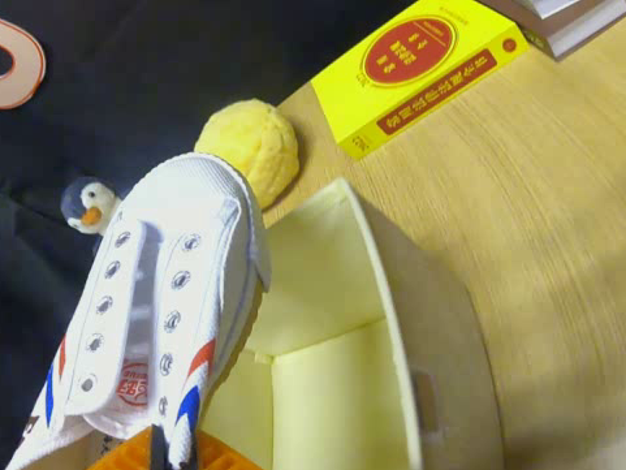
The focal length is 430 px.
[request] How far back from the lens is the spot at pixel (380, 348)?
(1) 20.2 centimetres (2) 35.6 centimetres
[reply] 2
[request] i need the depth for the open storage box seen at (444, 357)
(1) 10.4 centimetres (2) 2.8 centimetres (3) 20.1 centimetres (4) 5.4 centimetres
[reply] 3
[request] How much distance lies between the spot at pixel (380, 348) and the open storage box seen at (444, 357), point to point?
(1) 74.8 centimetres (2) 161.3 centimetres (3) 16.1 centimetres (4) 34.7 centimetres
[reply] 3
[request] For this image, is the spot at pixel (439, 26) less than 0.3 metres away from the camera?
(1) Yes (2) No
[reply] 2
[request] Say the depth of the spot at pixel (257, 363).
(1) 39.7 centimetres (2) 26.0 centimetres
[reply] 1
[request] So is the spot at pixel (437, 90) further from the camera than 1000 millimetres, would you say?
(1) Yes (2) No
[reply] 2
